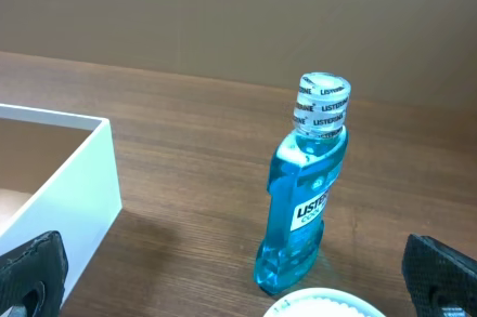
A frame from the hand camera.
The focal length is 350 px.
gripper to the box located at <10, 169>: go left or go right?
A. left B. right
A.
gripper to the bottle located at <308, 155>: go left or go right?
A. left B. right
B.
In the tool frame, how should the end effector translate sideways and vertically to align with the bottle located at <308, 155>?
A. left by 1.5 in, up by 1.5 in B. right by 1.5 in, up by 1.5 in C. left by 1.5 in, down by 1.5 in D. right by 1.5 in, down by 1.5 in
D.
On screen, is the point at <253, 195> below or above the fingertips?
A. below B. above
B.
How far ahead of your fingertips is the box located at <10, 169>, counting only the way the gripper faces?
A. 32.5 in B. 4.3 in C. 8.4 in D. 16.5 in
C.
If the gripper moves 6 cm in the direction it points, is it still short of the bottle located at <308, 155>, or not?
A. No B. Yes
B.
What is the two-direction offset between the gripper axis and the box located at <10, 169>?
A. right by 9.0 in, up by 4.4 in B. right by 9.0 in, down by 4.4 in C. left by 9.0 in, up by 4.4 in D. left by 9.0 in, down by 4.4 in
D.
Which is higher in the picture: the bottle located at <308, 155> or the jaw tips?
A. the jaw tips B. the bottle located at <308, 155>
B.
